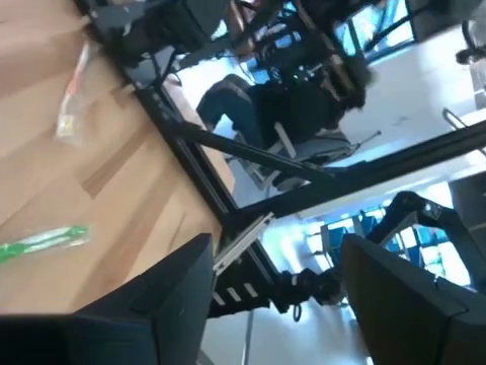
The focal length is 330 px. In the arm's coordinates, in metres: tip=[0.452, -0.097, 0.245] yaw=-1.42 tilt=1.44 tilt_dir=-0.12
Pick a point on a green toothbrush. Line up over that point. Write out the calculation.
Green toothbrush: pixel (10, 250)
Going straight down, the gripper lands: left of the picture
Offset right in the picture ≈ 0.013 m
Offset up in the picture ≈ 0.107 m
Picture right, in the arm's axes = (cos(yaw), sin(yaw)) = (cos(-1.42), sin(-1.42)) = (0.150, -0.989)
Picture up, in the arm's axes = (-sin(yaw), cos(yaw)) = (0.989, 0.150)
Move = offset right × picture right + offset up × picture up = 0.013 × (0.150, -0.989) + 0.107 × (0.989, 0.150) = (0.108, 0.003) m
Target = tip + move = (0.452, -0.097) + (0.108, 0.003) = (0.560, -0.094) m
Distance to move = √(0.108² + 0.003²) = 0.108 m
Already lined up (within 0.02 m)? 0.108 ≥ 0.02, so no
